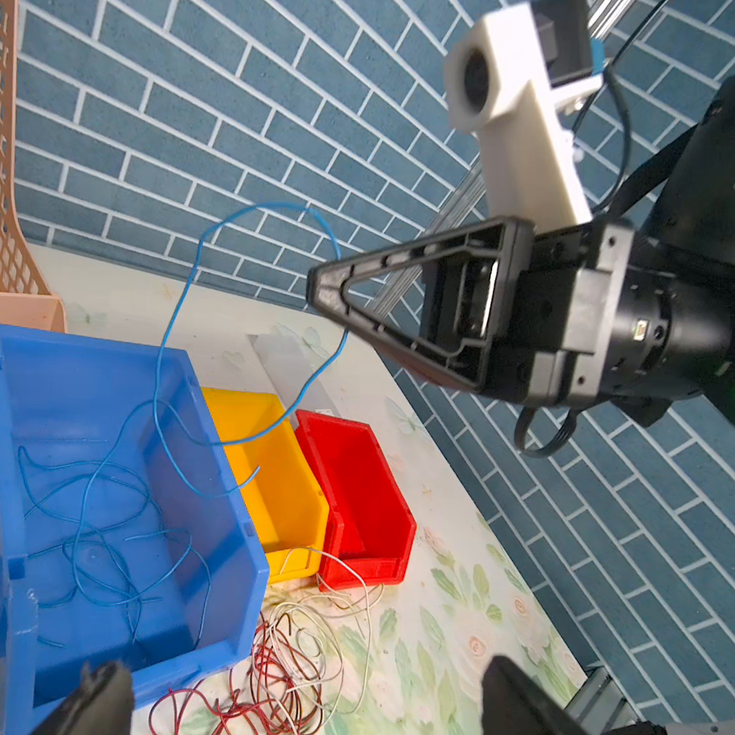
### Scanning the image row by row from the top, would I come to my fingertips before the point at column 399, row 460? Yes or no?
No.

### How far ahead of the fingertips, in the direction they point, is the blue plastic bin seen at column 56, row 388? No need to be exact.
26 centimeters in the pointing direction.

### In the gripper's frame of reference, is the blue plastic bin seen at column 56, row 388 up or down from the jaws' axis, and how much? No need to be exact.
In the end effector's frame, the vertical correction needed to align with the blue plastic bin seen at column 56, row 388 is 5 centimeters down.

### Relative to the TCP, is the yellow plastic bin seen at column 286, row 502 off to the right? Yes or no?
No.

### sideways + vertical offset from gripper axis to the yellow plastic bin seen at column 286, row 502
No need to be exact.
Move the gripper 2 centimeters left and 19 centimeters down.

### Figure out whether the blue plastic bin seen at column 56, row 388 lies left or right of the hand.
Left!

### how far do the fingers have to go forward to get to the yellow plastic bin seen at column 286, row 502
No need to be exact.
Something like 31 centimeters.

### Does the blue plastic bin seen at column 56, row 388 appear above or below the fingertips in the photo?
The blue plastic bin seen at column 56, row 388 appears above the fingertips in the photo.

